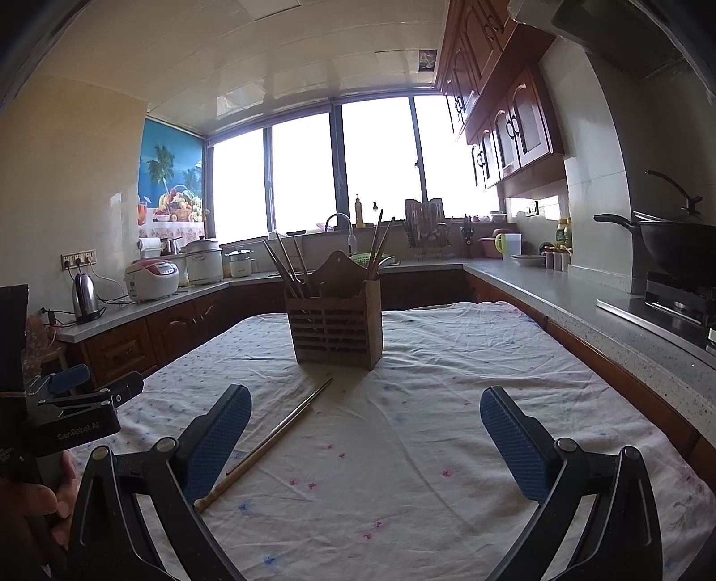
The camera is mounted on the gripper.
The 3D distance between the bamboo chopstick located at (273, 440) and the surface at (234, 199) comes to 255.5 centimetres.
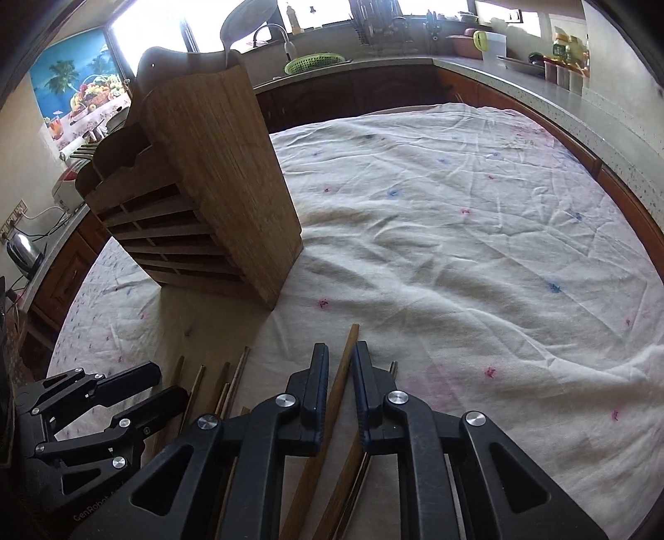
The 3D distance between the surface at (274, 282) and the brown chopstick located at (345, 366) comes to 6.8 centimetres.
